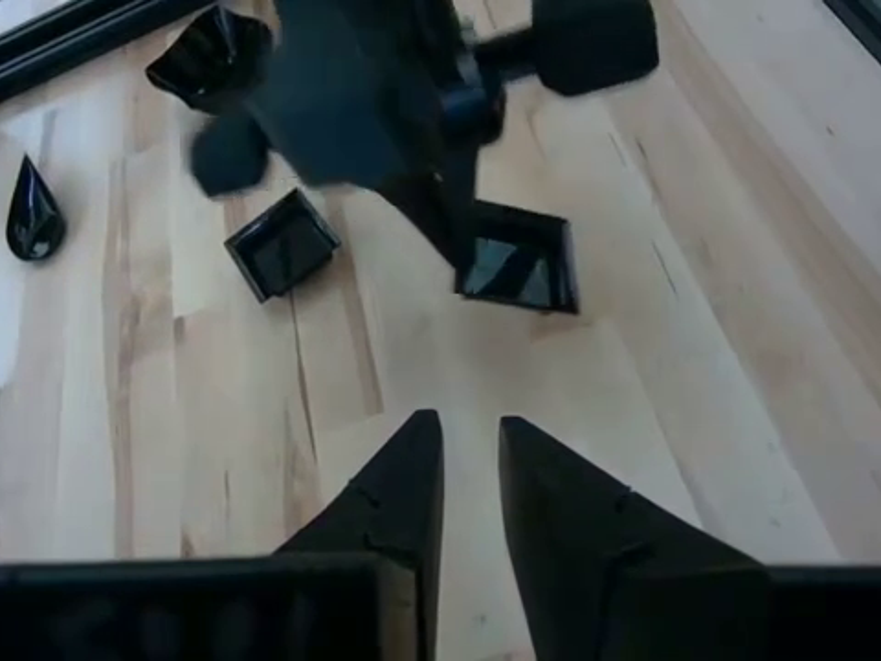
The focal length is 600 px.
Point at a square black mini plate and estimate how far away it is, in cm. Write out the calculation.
Pixel: (287, 245)
Edges: (244, 275), (319, 219)
Size in pixels = sqrt((319 - 244)^2 + (275 - 219)^2) = 94 px
Actual size: about 5.9 cm
Depth = focal length * actual size / size in pixels = 600 * 5.9 / 94 = 37.7 cm
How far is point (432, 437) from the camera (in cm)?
9.2
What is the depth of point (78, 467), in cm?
37.0
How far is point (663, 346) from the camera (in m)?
0.296
